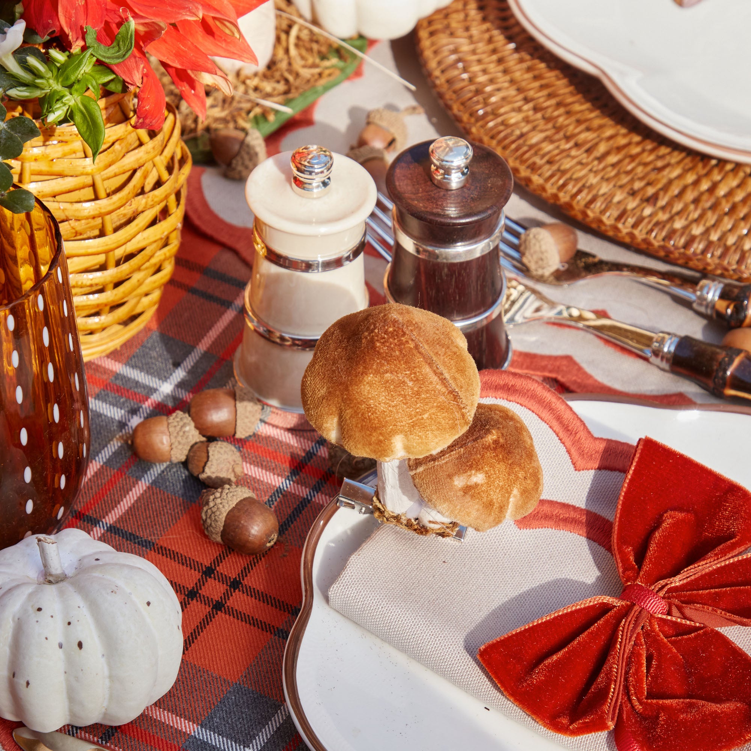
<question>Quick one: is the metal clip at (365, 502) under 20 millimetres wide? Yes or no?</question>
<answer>yes</answer>
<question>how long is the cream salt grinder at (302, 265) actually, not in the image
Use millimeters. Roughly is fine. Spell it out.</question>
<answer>ninety-two millimetres</answer>
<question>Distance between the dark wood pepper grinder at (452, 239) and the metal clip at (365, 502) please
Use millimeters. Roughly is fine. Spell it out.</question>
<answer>ninety-five millimetres</answer>
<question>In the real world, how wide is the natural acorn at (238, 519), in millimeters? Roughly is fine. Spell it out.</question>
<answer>twenty millimetres</answer>
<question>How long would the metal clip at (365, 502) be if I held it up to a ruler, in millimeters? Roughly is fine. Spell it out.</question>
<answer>forty-four millimetres</answer>
